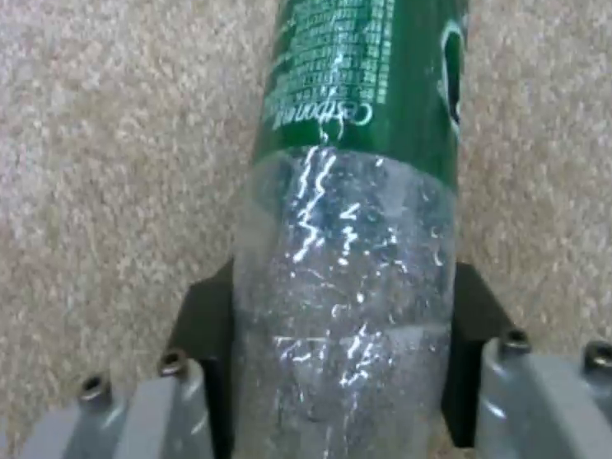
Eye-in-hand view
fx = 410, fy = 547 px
- How far is the surface at (107, 85) from where the picture was taken, in cm? Use a full sentence.
- From the viewpoint of this photo, the surface at (107, 85) is 14.3 centimetres away.
- what is distance between the surface at (486, 371) and the surface at (310, 245)
[cm] Use a full sentence.
- The real-world distance between the surface at (486, 371) and the surface at (310, 245) is approximately 4.2 centimetres.
- How far does the surface at (486, 371) lie from the point of view of this shot, in cm? Use a full sentence.
- The surface at (486, 371) is at a depth of 8.5 centimetres.
